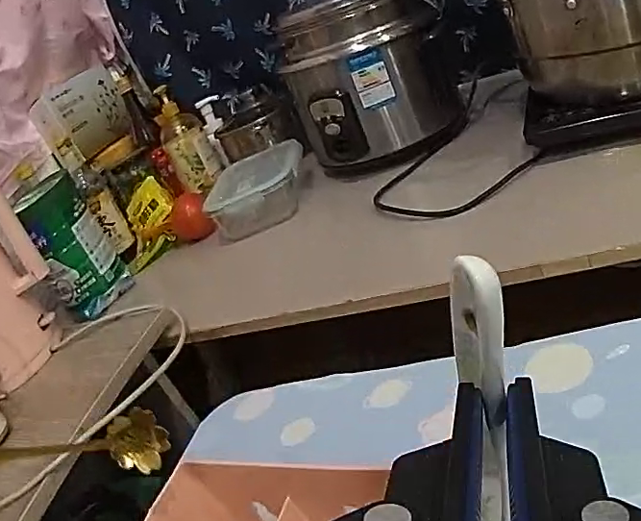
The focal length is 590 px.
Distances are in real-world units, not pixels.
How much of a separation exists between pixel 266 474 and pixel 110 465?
1.926 ft

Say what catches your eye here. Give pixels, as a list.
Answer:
- gold spoon [136,440]

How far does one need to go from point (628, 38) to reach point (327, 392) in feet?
1.59

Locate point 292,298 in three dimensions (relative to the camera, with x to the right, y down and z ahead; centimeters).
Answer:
(-3.1, 4.1, 65.1)

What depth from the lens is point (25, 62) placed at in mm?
1024

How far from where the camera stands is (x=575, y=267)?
484 mm

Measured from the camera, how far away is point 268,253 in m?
0.78

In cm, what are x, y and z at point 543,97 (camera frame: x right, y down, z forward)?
(27.2, -20.7, 69.0)

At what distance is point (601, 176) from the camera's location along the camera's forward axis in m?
0.57

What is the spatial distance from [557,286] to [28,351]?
675 millimetres

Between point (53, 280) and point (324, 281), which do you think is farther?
point (53, 280)

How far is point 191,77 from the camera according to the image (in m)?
1.24

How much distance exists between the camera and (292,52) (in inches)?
32.21

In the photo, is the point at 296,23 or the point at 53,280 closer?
the point at 296,23

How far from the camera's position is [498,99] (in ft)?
3.02

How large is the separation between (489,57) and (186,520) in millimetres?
955

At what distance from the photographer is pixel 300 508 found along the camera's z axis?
27.6 centimetres

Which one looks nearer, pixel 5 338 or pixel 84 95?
pixel 5 338
